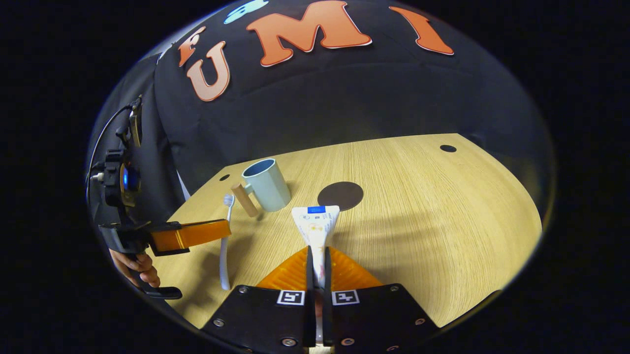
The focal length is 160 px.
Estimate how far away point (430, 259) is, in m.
0.137
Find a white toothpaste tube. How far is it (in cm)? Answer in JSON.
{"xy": [316, 223], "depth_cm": 14.3}
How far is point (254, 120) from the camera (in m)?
0.486
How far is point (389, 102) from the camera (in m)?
0.361
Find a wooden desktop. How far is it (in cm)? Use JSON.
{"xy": [418, 216], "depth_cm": 20.2}
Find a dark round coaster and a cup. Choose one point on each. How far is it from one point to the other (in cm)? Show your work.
Dark round coaster: pixel (340, 195), depth ≈ 29.5 cm
Cup: pixel (266, 184), depth ≈ 27.0 cm
Difference across the image ≈ 13.8 cm
Depth difference = 29.5 - 27.0 = 2.5 cm
Straight-line distance = √(difference across the image² + depth difference²) = √(13.8² + 2.5²) = 14.0 cm
